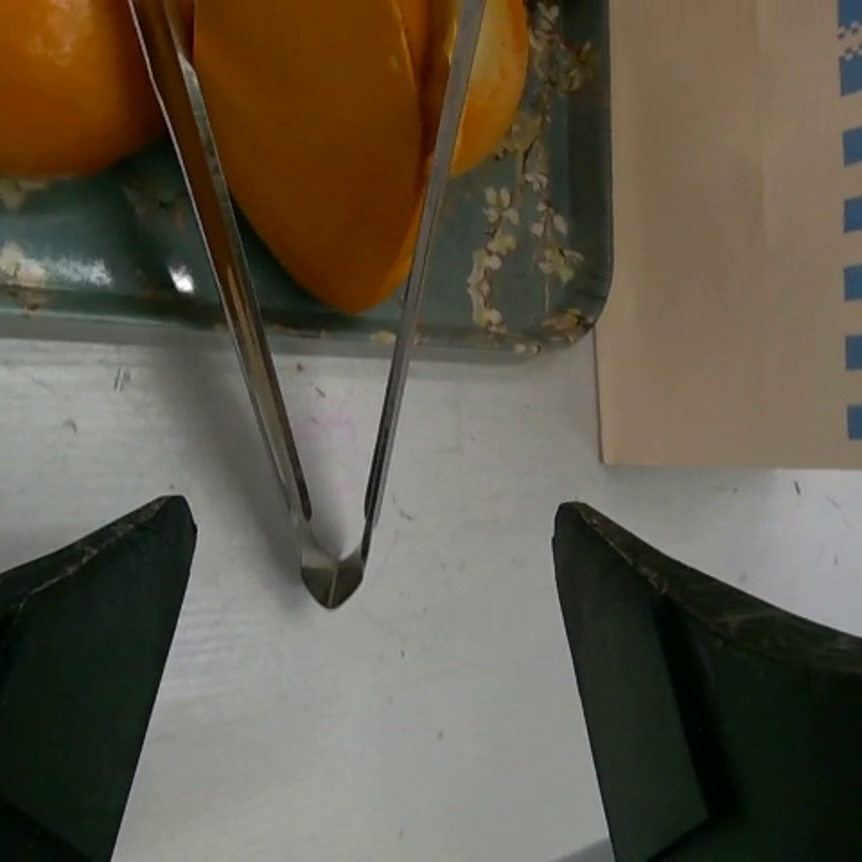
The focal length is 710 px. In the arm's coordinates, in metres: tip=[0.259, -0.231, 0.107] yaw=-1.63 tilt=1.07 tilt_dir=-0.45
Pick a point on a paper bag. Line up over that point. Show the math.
Paper bag: pixel (789, 324)
Going straight down, the gripper lands at: (215, 504)
Gap right in the image ≈ 0.176 m
Gap up in the image ≈ 0.063 m
Image right, in the arm's axes = (cos(yaw), sin(yaw)) = (cos(-1.63), sin(-1.63)) = (-0.059, -0.998)
Image up, in the arm's axes = (-sin(yaw), cos(yaw)) = (0.998, -0.059)
Move = gap right * image right + gap up * image up = 0.176 * (-0.059, -0.998) + 0.063 * (0.998, -0.059) = (0.052, -0.179) m
New position = tip + move = (0.259, -0.231) + (0.052, -0.179) = (0.311, -0.410) m
Distance to move = sqrt(0.052^2 + (-0.179)^2) = 0.186 m
Already lined up (within 0.02 m)? 0.186 >= 0.02, so no
